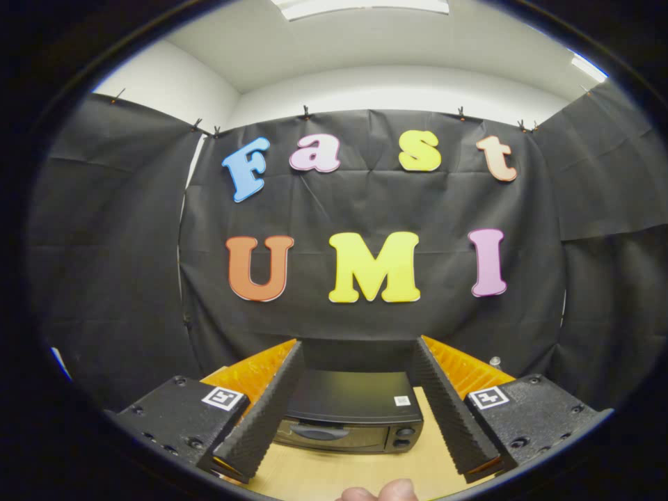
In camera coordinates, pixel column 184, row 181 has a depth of 875 millimetres.
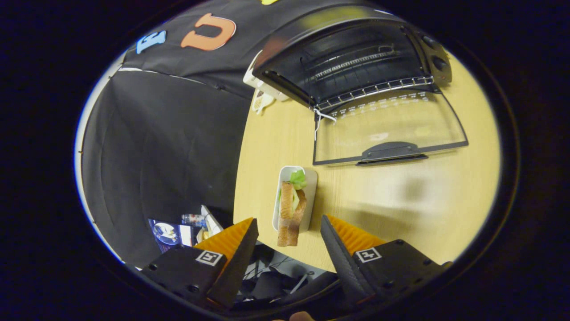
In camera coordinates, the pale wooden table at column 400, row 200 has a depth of 163 millimetres.
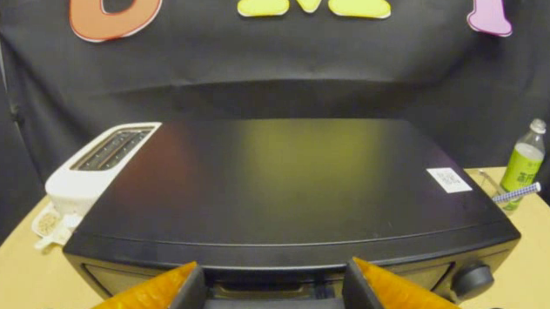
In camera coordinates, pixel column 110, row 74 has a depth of 561 millimetres.
